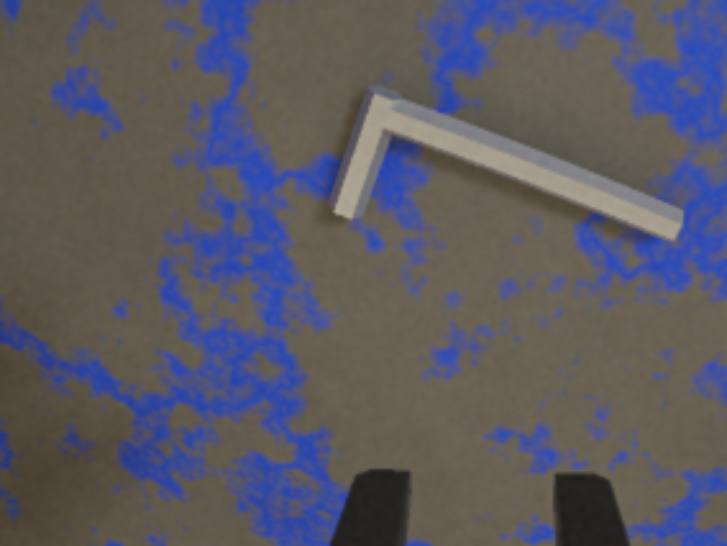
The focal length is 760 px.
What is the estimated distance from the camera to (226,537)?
0.284 metres

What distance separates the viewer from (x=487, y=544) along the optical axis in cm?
26.3

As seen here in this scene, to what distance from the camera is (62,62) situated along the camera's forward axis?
0.203 m

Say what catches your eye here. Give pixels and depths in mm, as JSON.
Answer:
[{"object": "hex key", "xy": [490, 152], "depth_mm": 186}]

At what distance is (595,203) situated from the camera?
18.7 centimetres

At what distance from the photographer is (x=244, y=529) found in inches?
11.01
